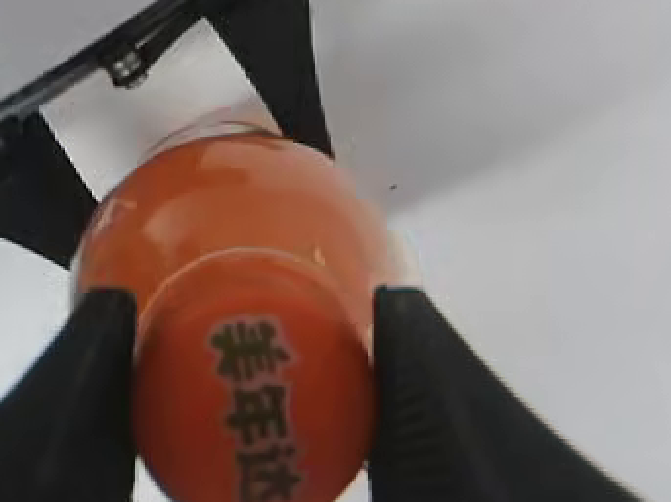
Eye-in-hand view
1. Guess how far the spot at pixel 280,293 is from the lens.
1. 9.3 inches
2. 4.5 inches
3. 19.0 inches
2.
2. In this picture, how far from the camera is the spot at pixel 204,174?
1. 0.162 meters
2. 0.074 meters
1.
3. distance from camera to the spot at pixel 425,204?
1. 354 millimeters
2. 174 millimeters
1.
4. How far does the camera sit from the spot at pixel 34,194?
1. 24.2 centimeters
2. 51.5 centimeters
1.
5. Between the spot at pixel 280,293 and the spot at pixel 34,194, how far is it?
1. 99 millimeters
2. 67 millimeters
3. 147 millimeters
3.
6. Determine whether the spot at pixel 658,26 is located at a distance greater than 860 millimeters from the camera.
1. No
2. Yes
1.
